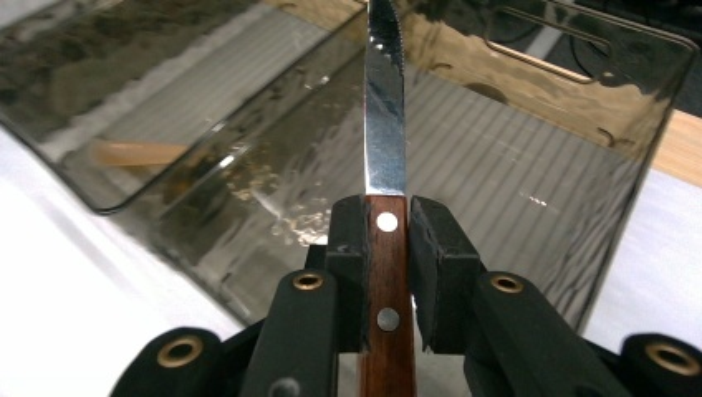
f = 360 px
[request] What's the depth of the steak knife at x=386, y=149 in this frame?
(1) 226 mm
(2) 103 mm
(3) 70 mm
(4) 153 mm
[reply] (2)
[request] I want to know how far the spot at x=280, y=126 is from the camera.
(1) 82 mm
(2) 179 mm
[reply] (2)
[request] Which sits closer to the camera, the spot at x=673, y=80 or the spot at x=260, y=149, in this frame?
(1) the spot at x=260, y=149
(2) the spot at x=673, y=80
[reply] (1)
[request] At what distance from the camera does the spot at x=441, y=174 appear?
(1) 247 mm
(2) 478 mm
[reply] (1)
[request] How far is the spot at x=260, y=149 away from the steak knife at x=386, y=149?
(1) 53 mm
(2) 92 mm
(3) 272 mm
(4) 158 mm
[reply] (2)
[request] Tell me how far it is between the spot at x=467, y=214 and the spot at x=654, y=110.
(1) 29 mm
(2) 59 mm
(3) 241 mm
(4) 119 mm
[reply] (4)
